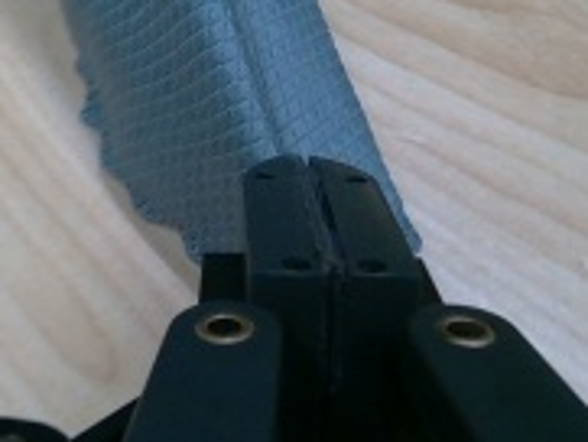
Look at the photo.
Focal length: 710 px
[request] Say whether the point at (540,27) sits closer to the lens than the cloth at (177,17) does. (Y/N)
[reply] N
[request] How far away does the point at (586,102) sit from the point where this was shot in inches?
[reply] 6.4
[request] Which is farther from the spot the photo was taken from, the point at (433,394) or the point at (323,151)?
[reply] point at (323,151)
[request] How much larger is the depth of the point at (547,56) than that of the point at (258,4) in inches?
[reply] 2.7
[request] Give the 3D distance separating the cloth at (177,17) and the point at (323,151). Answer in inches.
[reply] 1.1
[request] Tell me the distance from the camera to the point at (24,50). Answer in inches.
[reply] 6.0
